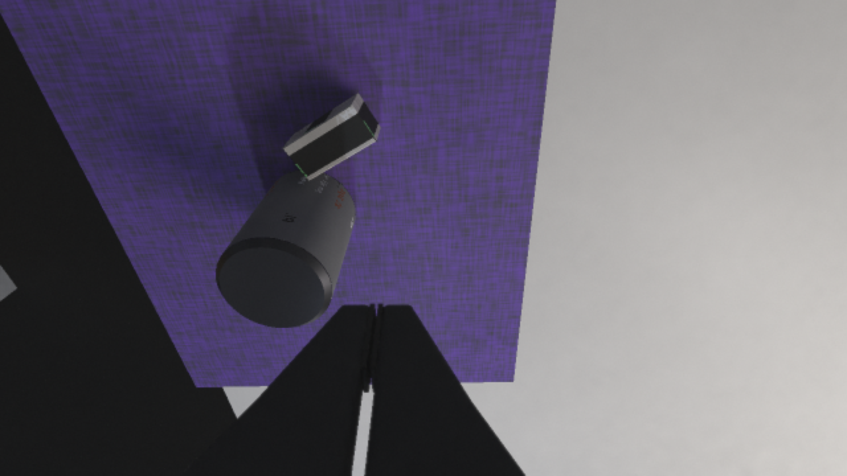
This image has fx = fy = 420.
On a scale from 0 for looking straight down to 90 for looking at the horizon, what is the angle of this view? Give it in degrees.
33
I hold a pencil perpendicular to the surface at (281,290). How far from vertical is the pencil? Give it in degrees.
0
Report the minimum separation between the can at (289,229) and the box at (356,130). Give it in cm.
0.4
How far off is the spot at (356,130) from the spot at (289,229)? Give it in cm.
8.3
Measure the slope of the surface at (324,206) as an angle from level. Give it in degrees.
90
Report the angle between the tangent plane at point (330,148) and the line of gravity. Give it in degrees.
90
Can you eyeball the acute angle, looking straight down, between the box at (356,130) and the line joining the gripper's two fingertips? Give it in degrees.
31
